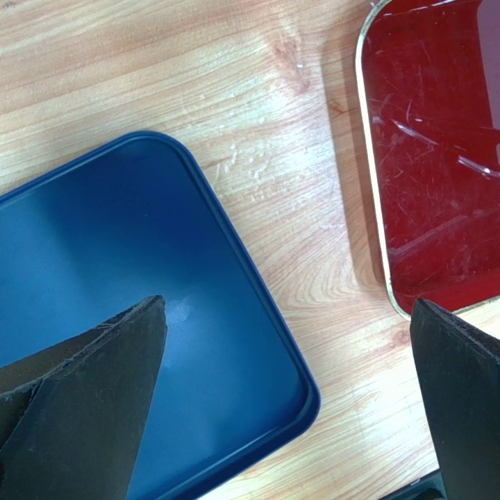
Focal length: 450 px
(1) In an image editor, if I drag the blue lid at pixel x=48, y=302 horizontally until it overlaps the gripper, which direction, left or right, do I drag?
Solution: right
(2) Which way should the camera turn, left or right, for the blue lid at pixel x=48, y=302 to still be visible after whatever is at the centre of the current view has left the frame?
Solution: left
